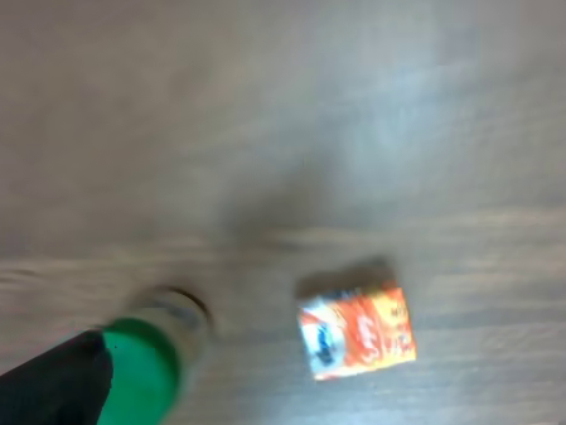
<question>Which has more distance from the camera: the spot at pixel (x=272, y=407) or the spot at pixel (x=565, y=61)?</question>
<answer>spot at pixel (x=272, y=407)</answer>
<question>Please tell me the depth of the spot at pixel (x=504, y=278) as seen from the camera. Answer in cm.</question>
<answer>28</answer>
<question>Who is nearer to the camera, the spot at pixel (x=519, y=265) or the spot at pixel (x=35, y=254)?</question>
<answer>spot at pixel (x=519, y=265)</answer>
